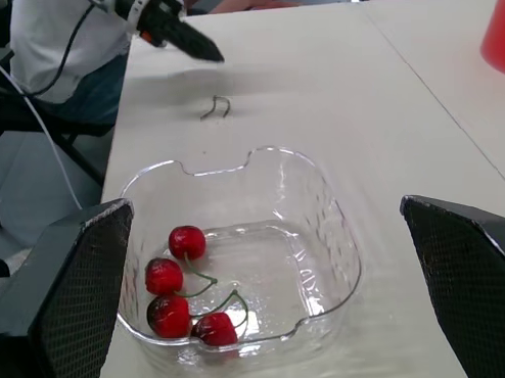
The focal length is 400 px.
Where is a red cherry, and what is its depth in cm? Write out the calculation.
Pixel: (168, 311)
Opposite edges: (147, 316), (189, 316)
Apparent span = 189 - 147 = 42 px
Actual span ≈ 3.0 cm
Depth = focal length * actual span / apparent span = 400 * 3.0 / 42 = 28.6 cm
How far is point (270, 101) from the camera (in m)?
0.49
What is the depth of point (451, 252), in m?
0.08
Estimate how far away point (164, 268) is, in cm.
30.3
